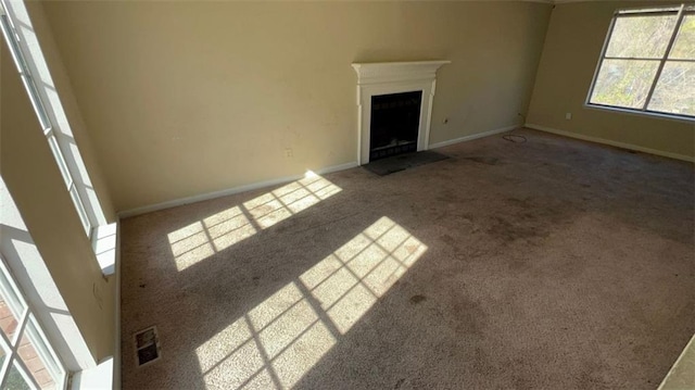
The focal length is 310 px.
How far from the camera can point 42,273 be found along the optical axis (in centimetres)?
101

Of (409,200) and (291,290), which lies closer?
(291,290)

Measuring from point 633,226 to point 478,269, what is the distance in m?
1.73

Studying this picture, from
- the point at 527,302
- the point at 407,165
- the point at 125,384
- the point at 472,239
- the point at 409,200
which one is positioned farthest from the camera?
the point at 407,165

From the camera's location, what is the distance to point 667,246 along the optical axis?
2531 mm

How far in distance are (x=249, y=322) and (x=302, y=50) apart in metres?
2.60

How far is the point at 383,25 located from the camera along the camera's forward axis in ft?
11.9

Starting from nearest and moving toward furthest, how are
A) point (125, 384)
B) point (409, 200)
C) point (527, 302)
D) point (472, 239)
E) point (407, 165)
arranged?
point (125, 384) < point (527, 302) < point (472, 239) < point (409, 200) < point (407, 165)

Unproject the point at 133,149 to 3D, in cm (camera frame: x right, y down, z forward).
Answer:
(-191, -41, 278)

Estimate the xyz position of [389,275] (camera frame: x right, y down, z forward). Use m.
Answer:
(0.30, 0.57, 2.21)

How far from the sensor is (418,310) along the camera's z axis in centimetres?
192

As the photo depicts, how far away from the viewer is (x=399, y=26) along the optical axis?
3744 mm

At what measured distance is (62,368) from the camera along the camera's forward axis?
1.19 meters

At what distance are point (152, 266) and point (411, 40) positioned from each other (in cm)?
370

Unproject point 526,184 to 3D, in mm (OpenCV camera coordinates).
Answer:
(2094, -127, 3670)

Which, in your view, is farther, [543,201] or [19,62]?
[543,201]

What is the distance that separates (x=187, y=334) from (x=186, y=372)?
25 centimetres

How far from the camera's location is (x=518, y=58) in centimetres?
523

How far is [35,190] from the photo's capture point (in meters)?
1.09

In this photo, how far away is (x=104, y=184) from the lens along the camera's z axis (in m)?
2.65

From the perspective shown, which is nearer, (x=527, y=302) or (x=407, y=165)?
(x=527, y=302)

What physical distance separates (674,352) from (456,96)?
388cm

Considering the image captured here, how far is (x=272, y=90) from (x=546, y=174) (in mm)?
3454
